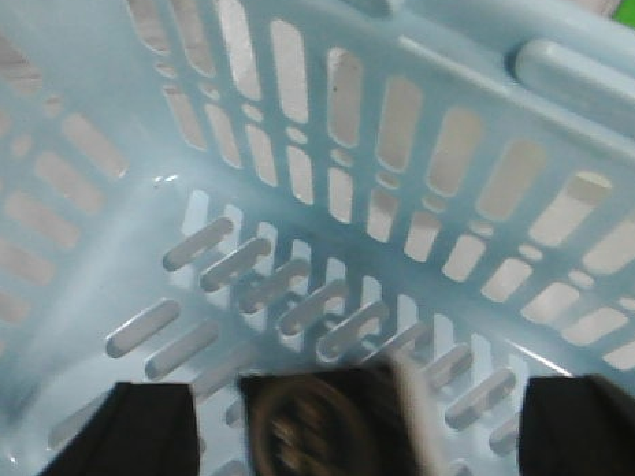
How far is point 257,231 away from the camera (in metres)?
0.33

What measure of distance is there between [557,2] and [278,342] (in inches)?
8.09

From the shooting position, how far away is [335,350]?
1.027 ft

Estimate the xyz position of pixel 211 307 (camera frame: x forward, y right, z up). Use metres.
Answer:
(0.322, -0.050, -0.033)

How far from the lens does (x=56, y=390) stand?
31.2 cm

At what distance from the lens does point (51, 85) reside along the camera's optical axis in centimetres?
24.5

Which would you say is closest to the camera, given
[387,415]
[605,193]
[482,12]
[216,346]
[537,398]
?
[537,398]

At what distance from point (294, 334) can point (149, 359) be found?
68 millimetres

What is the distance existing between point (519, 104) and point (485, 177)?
0.131ft

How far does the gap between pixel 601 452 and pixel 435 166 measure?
0.14m

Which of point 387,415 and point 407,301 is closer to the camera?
point 387,415

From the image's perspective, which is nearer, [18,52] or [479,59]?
[479,59]

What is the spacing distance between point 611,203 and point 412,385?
0.496 feet

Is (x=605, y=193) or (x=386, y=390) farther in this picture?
(x=386, y=390)

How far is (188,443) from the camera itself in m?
0.11

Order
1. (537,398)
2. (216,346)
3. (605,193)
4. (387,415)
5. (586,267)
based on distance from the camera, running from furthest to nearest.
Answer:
(216,346), (387,415), (586,267), (605,193), (537,398)

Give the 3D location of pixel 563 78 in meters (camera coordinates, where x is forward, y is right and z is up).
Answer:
(0.156, 0.057, 0.037)

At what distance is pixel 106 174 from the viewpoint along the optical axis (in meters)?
0.30

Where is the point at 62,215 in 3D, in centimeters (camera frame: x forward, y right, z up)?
(29.0, -10.7, 0.9)

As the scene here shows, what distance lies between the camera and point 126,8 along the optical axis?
0.24m

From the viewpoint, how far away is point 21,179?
257 mm

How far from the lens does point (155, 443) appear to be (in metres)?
0.09

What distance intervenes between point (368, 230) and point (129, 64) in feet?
0.39
